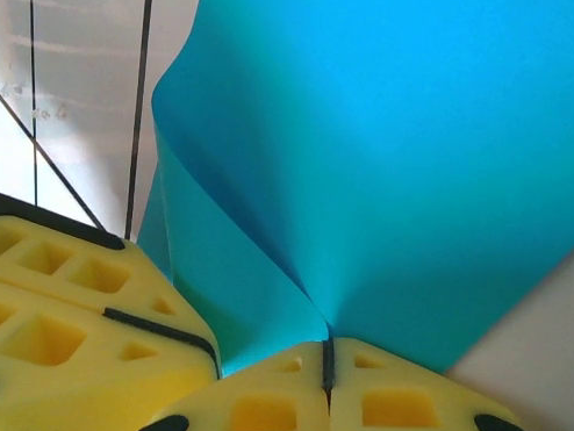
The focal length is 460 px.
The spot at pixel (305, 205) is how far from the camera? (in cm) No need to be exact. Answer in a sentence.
In this image, the depth of the spot at pixel (305, 205) is roughly 9 cm.
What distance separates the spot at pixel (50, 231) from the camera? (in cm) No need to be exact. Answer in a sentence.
From the lens, the spot at pixel (50, 231) is about 11 cm away.
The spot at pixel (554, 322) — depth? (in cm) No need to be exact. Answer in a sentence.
From where the picture was taken, the spot at pixel (554, 322) is about 6 cm away.
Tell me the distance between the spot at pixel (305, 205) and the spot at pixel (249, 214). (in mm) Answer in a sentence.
The actual distance between the spot at pixel (305, 205) and the spot at pixel (249, 214) is close to 19 mm.
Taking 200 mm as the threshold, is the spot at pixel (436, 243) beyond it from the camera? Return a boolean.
False
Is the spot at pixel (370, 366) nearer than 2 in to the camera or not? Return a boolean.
False
